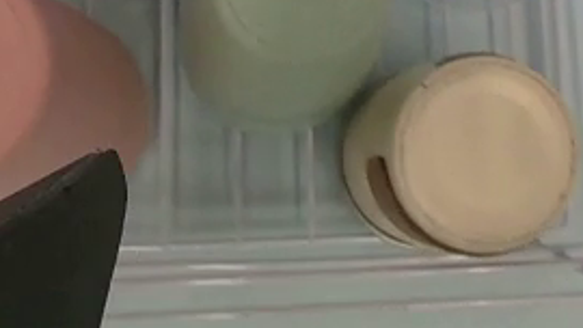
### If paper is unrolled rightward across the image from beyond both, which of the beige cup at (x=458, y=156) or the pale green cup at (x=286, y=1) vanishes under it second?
the beige cup

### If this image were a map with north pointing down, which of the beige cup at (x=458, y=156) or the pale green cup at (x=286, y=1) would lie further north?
the beige cup

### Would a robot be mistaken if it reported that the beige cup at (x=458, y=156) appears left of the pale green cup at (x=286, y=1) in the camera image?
yes

